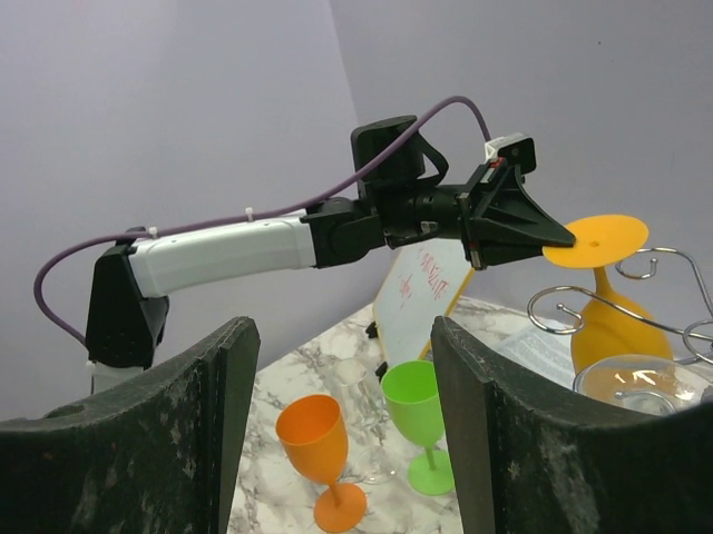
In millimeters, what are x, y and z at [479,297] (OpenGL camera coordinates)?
(278, -64, -1014)

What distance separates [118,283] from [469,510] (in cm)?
40.9

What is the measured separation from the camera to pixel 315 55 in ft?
3.100

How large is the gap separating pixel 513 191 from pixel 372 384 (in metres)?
0.515

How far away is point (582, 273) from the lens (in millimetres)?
782

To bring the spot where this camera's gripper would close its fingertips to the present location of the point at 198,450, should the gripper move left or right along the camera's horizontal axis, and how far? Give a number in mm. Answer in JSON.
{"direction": "left", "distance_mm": 29}

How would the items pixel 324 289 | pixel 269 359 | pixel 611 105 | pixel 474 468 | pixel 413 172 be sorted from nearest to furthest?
pixel 474 468 < pixel 413 172 < pixel 611 105 < pixel 269 359 < pixel 324 289

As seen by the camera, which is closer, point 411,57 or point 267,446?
point 267,446

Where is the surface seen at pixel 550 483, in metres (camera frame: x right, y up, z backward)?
(0.025, -0.028, -0.057)

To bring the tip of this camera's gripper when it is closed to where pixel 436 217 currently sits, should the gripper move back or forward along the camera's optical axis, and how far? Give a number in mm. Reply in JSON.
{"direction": "forward", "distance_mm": 287}

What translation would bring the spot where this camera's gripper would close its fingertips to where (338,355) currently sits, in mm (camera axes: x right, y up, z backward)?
(-41, -163, -785)

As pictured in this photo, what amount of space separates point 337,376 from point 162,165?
0.518 metres

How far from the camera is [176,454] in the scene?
0.274 feet

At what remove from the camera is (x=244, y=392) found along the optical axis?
130 millimetres

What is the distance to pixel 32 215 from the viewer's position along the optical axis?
2.249 ft

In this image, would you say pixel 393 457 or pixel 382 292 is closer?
pixel 393 457

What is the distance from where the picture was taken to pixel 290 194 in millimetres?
968

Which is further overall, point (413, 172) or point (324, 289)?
point (324, 289)

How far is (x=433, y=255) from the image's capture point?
2.653 feet

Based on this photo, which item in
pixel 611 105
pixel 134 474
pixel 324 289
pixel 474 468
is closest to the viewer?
pixel 134 474

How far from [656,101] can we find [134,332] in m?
0.695

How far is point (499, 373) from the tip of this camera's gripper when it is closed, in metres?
0.068

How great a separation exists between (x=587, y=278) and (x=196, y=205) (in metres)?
0.741

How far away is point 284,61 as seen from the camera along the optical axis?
90.3 cm

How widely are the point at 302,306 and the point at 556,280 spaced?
56.0cm

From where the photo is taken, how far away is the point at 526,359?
779mm

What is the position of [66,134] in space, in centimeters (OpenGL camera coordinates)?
(-47.2, 21.9, -69.3)
